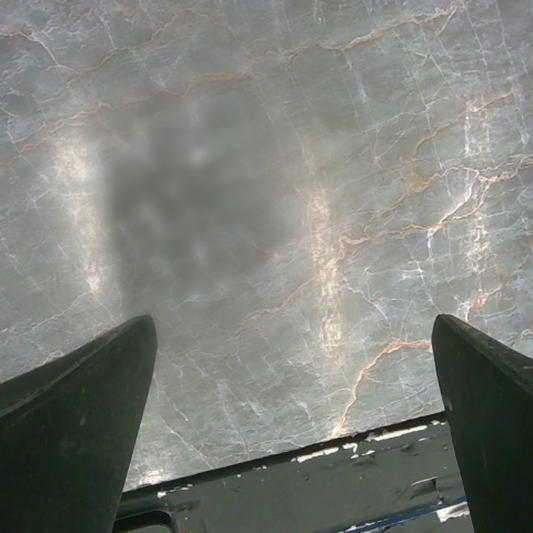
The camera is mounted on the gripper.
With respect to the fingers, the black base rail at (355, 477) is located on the right.
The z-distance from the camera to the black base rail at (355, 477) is 27.7 centimeters.
